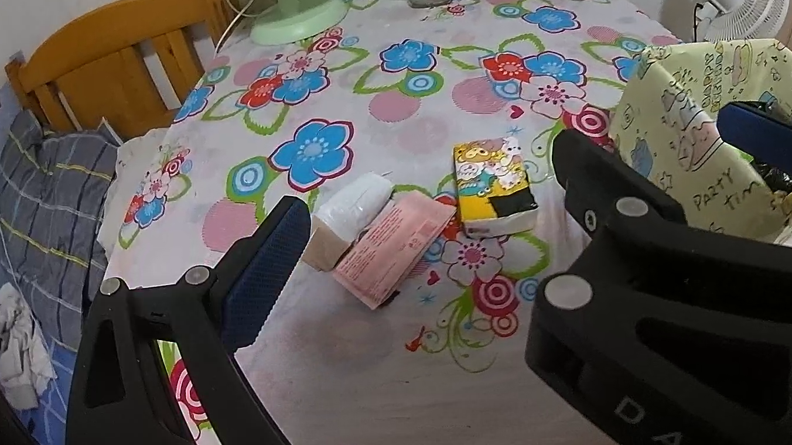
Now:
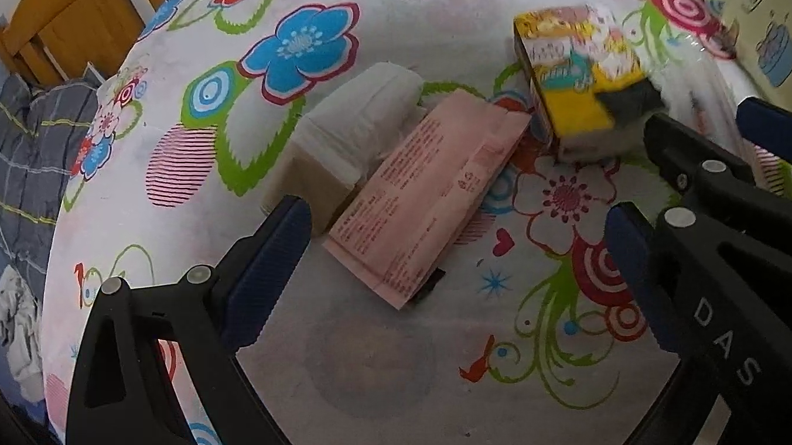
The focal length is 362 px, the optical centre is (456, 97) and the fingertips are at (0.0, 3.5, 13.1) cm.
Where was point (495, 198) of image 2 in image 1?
[431, 254]
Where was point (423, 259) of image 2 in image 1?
[387, 283]
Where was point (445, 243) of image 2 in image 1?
[400, 276]
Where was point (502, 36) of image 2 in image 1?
[447, 155]
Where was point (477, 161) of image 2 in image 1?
[420, 233]
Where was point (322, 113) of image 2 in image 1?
[333, 203]
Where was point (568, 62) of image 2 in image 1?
[478, 179]
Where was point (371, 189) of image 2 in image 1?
[360, 246]
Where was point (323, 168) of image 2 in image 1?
[334, 233]
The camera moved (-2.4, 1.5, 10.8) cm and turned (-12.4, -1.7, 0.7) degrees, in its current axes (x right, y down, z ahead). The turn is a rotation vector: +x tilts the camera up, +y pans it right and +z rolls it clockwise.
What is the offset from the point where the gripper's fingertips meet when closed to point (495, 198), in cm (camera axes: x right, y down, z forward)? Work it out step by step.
Match in image 1: (431, 254)
Lens distortion: small
Corrected for the turn = (431, 254) rotated by (12.4, 1.7, -0.7) degrees = (444, 168)
Disparity in x = 444 - 495 = -51 px
Pixels from centre = 444 - 456 = -12 px
Depth = (focal length × move right - pixels from centre × move ahead) / disparity = (362 × (-2.4) - (-12) × 10.8) / (-51) = (-868.8 - (-129.6)) / (-51) = -739.2 / (-51) = 14.5 cm
Right of the camera ≈ 1.7 cm
Down from the camera ≈ 4.2 cm
From the fingertips = (right, down, depth) - fingertips = (1.7, 4.2, 14.5) - (0.0, 3.5, 13.1) = (1.7, 0.7, 1.4) cm
Between the fingers? maybe
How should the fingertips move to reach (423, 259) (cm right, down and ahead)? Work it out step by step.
Match in image 1: (387, 283)
Lens distortion: too large to triangulate
Depth ≈ 11.3 cm
Right of the camera ≈ -1.1 cm
Down from the camera ≈ 5.5 cm
From the fingertips = (right, down, depth) - fingertips = (-1.1, 5.5, 11.3) - (0.0, 3.5, 13.1) = (-1.1, 2.0, -1.8) cm
Between the fingers? maybe
